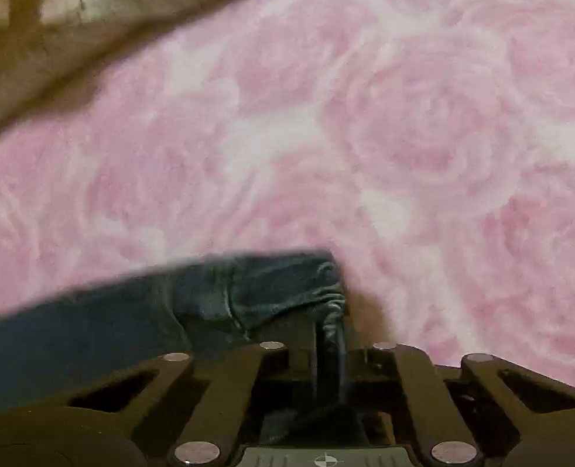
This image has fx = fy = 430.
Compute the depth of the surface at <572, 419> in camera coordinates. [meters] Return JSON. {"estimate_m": 0.058}
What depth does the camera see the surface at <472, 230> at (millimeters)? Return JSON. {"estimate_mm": 206}
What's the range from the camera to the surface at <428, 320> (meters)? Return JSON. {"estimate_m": 0.194}
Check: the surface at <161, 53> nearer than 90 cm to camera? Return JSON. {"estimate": true}
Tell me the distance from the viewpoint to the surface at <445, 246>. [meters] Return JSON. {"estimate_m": 0.207}
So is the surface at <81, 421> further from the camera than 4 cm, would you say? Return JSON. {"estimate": true}
